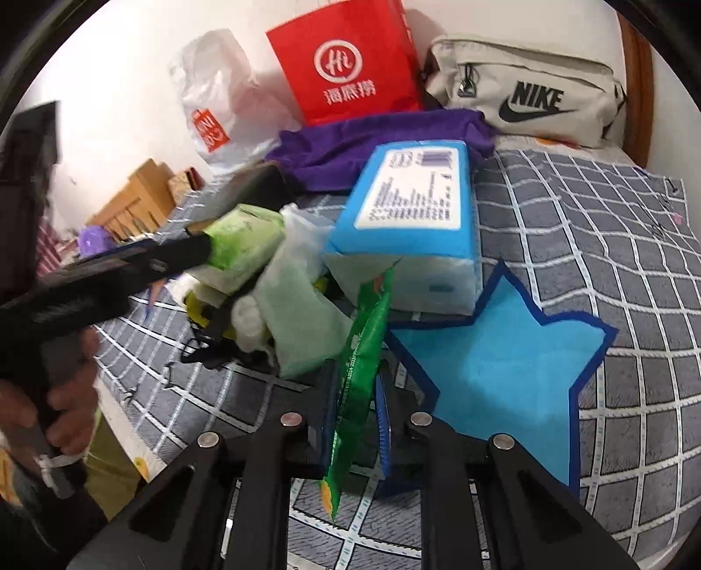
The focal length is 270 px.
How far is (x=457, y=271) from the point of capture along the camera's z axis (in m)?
0.138

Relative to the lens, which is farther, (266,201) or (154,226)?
(154,226)

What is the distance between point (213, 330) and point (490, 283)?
0.636 ft

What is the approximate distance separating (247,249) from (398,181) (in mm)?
117

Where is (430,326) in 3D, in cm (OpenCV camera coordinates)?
(4.8, 1.8, 17.0)

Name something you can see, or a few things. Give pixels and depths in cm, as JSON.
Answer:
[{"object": "blue tissue pack", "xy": [412, 219], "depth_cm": 15.3}, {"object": "green sachet", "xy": [357, 373], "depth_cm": 10.9}]

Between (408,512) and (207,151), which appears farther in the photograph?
(207,151)

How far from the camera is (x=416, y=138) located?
14.29 inches

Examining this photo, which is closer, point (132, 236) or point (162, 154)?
point (162, 154)

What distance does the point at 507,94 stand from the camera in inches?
10.73

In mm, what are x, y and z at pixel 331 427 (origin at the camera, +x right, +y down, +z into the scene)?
(-8, 40, 78)

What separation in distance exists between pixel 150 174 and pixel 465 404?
1.142 meters

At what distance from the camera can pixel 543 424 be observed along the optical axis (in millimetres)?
106

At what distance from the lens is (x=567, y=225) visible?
0.171m

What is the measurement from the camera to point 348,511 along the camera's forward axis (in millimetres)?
111

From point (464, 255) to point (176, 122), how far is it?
0.965 m

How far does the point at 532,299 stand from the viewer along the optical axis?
15.7 cm

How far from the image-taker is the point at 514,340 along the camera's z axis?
14.3cm
